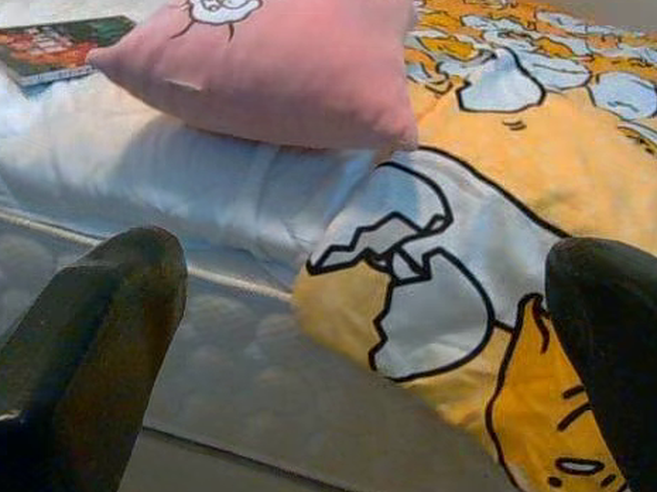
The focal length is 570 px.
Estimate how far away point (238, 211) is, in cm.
49.9
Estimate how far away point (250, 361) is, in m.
0.535
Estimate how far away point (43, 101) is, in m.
0.561
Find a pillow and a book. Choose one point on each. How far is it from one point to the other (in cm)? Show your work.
Pillow: pixel (277, 47), depth ~ 44.1 cm
Book: pixel (38, 54), depth ~ 61.6 cm
Difference across the image ~ 27.6 cm
Depth difference = 61.6 - 44.1 = 17.5 cm
Distance = sqrt(difference across the image**2 + depth difference**2) = sqrt(27.6**2 + 17.5**2) = 32.7 cm
